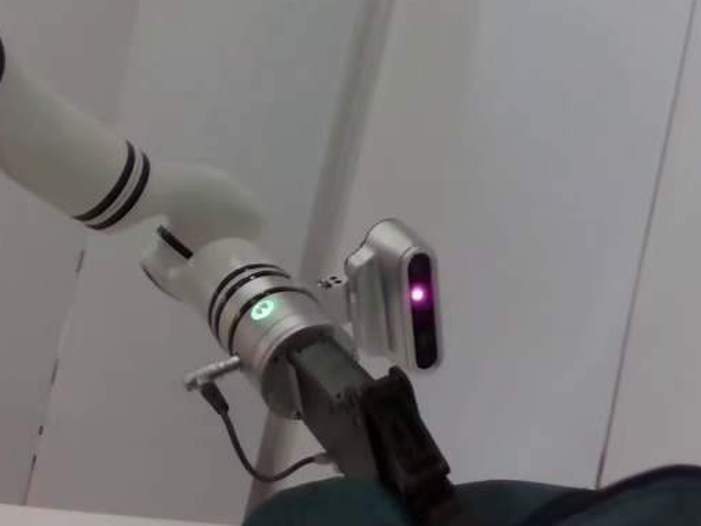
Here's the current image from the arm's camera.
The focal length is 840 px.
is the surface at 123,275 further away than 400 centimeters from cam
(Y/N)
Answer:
N
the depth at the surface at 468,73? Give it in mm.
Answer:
1089 millimeters
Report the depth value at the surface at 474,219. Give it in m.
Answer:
1.015 meters
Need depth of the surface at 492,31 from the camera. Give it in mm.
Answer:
1055 millimeters
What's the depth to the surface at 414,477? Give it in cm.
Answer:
40.2 centimeters
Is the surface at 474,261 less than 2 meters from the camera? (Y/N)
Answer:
Y
